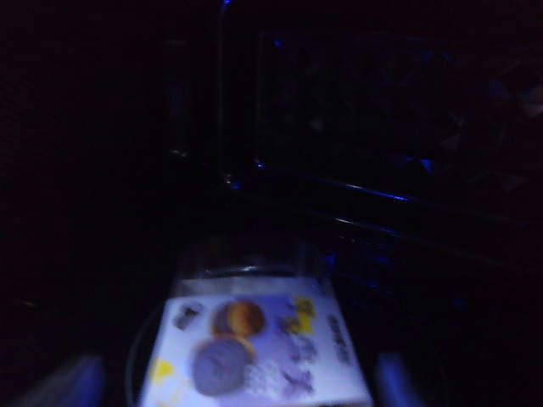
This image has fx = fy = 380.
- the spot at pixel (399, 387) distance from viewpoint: 8.5 cm
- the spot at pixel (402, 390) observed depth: 8.3 cm
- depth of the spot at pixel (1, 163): 17.5 cm
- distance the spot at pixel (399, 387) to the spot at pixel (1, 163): 18.5 cm
